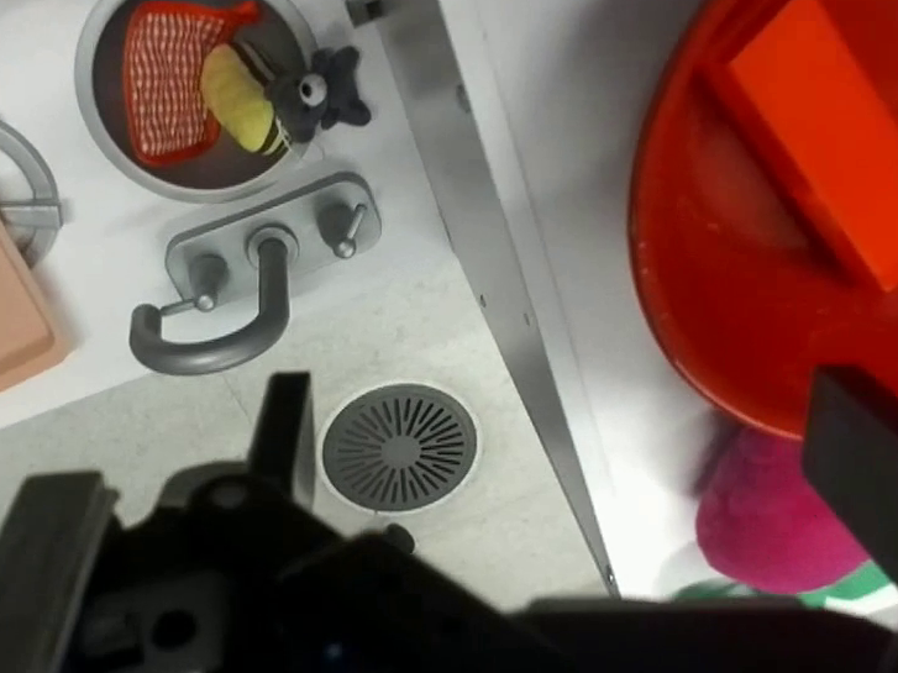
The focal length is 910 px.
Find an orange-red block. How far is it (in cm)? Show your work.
Location: (841, 142)
Edges: (794, 172), (889, 112)
Size in the image = √((889 - 794)² + (172 - 112)²) = 112 px
True size ≈ 3.0 cm
Distance from the camera = focal length × true size / size in the image = 910 × 3.0 / 112 = 24.4 cm
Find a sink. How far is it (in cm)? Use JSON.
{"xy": [89, 72], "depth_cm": 59.3}
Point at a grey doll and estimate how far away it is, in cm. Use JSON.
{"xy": [329, 91], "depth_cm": 60.0}
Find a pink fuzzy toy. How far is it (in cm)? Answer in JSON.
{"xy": [771, 510], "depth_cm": 27.5}
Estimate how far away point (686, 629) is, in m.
0.093
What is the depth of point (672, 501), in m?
0.314
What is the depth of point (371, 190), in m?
0.639
